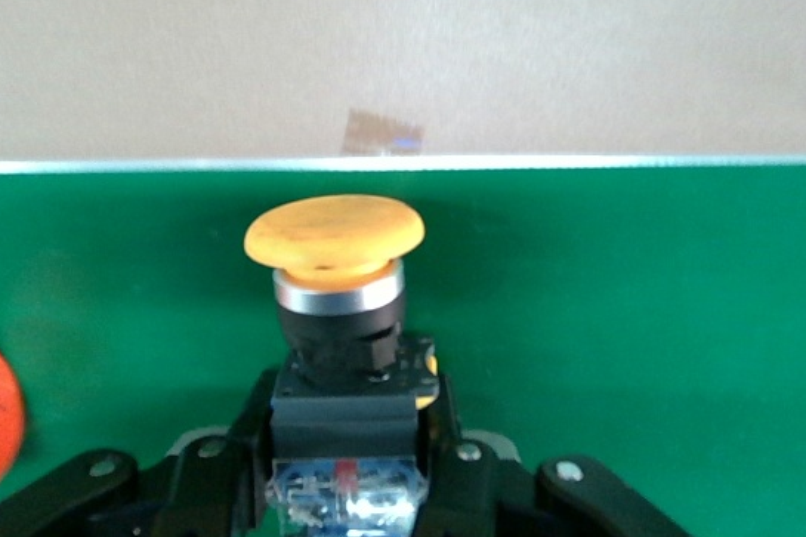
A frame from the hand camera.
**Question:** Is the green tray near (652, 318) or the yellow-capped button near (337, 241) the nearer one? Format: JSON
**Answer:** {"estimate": "yellow-capped button"}

